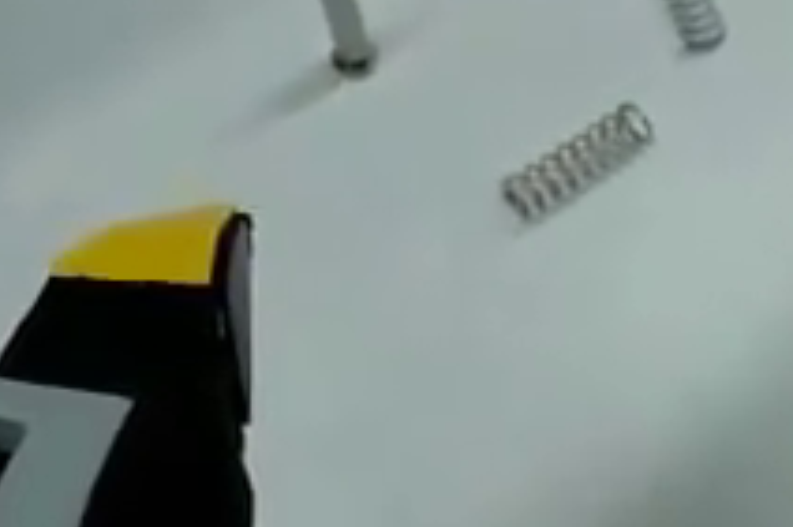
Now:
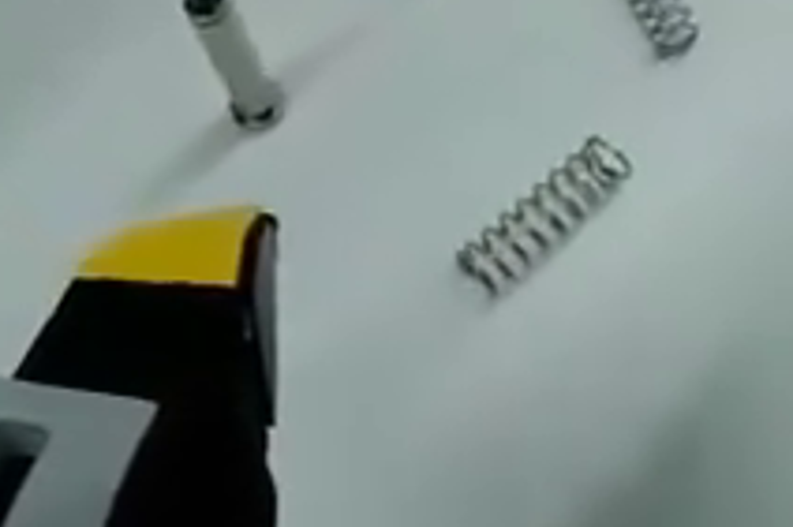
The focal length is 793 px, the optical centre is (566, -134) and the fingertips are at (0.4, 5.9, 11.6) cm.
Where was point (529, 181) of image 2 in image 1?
[569, 131]
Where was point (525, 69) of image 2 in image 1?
[577, 48]
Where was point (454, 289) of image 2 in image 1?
[496, 212]
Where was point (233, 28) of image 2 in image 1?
out of view
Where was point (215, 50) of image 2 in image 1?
[329, 2]
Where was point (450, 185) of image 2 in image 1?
[503, 129]
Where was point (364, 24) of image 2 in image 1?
[447, 0]
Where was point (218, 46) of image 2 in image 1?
out of view
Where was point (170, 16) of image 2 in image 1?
out of view
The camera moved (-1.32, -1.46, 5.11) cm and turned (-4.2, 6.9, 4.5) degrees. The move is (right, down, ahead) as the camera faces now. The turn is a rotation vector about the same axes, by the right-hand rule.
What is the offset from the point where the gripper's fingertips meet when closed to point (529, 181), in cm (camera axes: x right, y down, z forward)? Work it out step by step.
In image 1: (569, 131)
Lens distortion: large, but it mostly cancels out here
Corrected for the turn = (569, 131) rotated by (4.2, -6.9, -4.5) degrees = (492, 72)
Parallax in y = 72 - 181 = -109 px
Pixels from centre = 72 - (-134) = 206 px
Depth = (focal length · move down - pixels from centre · move ahead) / parallax = (793 · (-1.46) - 206 · 5.11) / (-109) = (-1157.78 - 1052.66) / (-109) = -2210.44 / (-109) = 20.3 cm
Right of the camera ≈ -1.0 cm
Down from the camera ≈ 8.5 cm
From the fingertips = (right, down, depth) - fingertips = (-1.0, 8.5, 20.3) - (0.4, 5.9, 11.6) = (-1.4, 2.6, 8.7) cm
If I closed now, would that point be between the fingertips? no
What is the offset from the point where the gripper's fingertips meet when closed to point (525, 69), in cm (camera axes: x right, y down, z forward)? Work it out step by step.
In image 1: (577, 48)
Lens distortion: small
Corrected for the turn = (577, 48) rotated by (4.2, -6.9, -4.5) degrees = (494, -9)
Parallax in y = -9 - 69 = -78 px
Pixels from centre = -9 - (-134) = 125 px
Depth = (focal length · move down - pixels from centre · move ahead) / parallax = (793 · (-1.46) - 125 · 5.11) / (-78) = (-1157.78 - 638.75) / (-78) = -1796.53 / (-78) = 23.0 cm
Right of the camera ≈ -1.2 cm
Down from the camera ≈ 6.1 cm
From the fingertips = (right, down, depth) - fingertips = (-1.2, 6.1, 23.0) - (0.4, 5.9, 11.6) = (-1.6, 0.2, 11.4) cm
If I closed now, would that point be between the fingertips? no
